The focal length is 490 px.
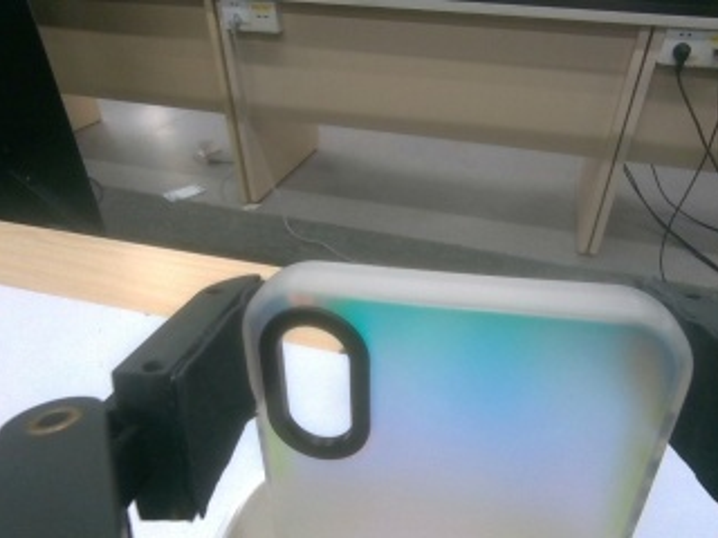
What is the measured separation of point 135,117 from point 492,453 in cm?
286.4

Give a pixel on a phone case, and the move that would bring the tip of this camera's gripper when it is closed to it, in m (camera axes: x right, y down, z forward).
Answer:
[463, 413], offset (-0.001, 0.018, -0.031)

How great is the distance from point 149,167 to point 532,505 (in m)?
2.251

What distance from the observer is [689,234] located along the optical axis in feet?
5.199

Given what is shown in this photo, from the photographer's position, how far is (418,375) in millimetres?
79

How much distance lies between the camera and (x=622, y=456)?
0.259ft

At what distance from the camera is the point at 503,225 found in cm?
167.1

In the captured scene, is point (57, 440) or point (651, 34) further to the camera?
point (651, 34)

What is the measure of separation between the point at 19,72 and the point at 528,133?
128.1 cm

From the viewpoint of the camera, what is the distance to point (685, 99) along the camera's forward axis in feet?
3.841

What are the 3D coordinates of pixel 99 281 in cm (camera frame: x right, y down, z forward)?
(-20.6, 1.0, 40.6)

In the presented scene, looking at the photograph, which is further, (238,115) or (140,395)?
(238,115)

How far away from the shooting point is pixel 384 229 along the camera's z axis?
1662mm

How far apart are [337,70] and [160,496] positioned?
1.510 m

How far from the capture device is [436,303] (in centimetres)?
7.4

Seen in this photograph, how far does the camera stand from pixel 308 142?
82.90 inches

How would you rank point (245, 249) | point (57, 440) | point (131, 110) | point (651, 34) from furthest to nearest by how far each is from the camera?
point (131, 110) > point (245, 249) > point (651, 34) > point (57, 440)

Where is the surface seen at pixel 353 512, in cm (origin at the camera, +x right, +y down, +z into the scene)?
(-0.1, 4.7, 9.4)
